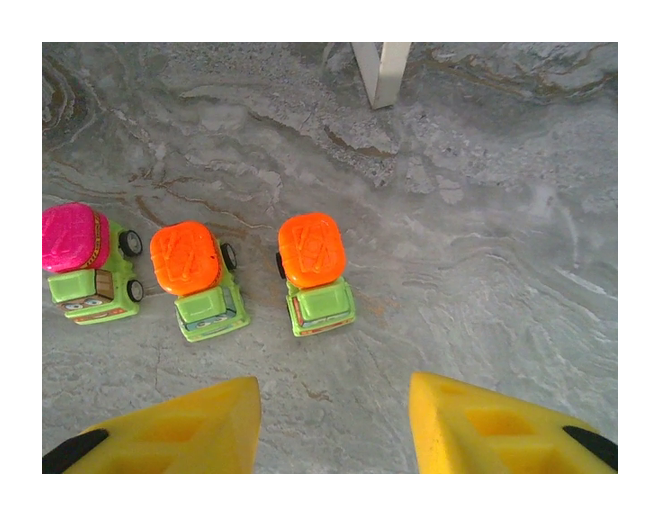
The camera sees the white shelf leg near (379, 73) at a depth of 6.0 inches.
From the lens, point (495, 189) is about 7.0 inches away.
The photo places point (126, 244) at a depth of 6.5 inches.
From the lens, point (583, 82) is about 7.3 inches away.
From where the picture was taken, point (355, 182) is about 7.1 inches away.
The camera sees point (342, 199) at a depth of 7.0 inches.
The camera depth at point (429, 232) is 6.9 inches.
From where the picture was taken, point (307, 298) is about 5.6 inches away.
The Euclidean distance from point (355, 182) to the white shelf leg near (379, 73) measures 2.0 inches.
